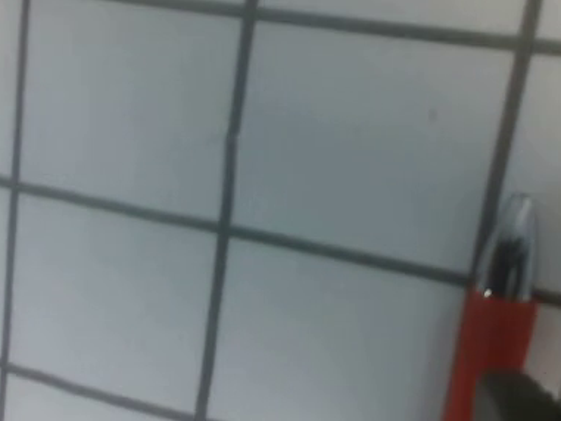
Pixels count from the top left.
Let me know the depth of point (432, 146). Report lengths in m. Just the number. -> 0.164
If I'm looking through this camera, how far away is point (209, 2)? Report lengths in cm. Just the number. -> 17.7
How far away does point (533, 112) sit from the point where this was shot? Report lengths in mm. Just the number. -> 157
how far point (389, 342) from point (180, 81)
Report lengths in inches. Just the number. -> 2.6
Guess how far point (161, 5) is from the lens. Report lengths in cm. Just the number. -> 18.1
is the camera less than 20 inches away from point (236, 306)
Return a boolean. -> true
